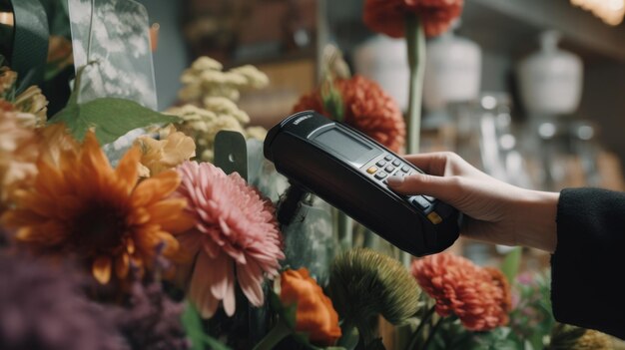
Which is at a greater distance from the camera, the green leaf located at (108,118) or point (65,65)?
point (65,65)
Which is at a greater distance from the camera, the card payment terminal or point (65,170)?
card payment terminal
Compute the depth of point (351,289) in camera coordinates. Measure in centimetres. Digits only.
75.9
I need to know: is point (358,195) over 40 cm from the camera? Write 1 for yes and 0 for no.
1
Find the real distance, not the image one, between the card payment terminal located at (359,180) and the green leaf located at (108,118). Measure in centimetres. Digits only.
20.8
